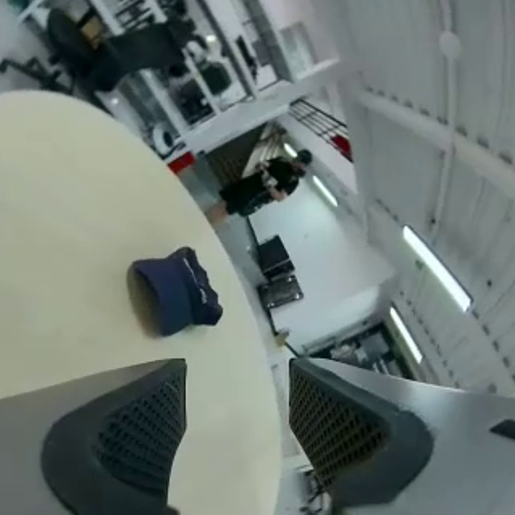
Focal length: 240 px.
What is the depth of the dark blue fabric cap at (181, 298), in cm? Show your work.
Real size ≈ 12.3 cm
Endpoints: (165, 258), (192, 323)
Size in the image = √((192 - 165)² + (323 - 258)²) = 70 px
Distance = focal length × real size / size in the image = 240 × 12.3 / 70 = 42.2 cm
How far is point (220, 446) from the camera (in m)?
0.336
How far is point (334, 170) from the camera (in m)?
4.913
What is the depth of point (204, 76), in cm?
201.7
